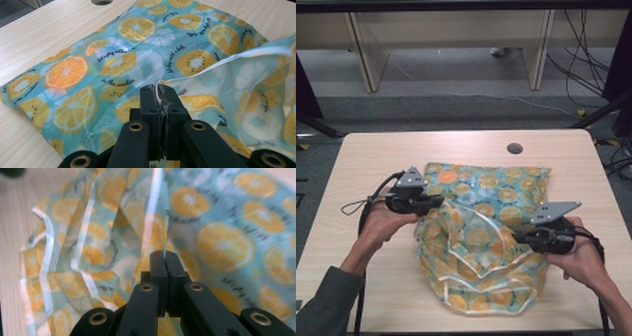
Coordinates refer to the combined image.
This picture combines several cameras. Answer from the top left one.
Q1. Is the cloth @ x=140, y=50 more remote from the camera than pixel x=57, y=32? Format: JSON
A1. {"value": false}

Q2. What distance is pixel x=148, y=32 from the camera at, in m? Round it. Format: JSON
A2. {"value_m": 0.25}

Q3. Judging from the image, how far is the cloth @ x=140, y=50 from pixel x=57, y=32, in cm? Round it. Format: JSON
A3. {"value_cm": 20}

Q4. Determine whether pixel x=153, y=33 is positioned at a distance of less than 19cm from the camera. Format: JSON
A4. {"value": false}

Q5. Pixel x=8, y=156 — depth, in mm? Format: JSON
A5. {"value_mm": 189}

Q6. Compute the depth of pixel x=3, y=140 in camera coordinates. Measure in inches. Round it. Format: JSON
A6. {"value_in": 8}

